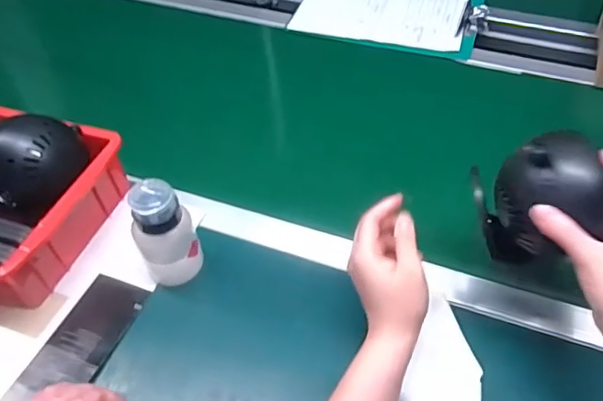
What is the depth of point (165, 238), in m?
0.53
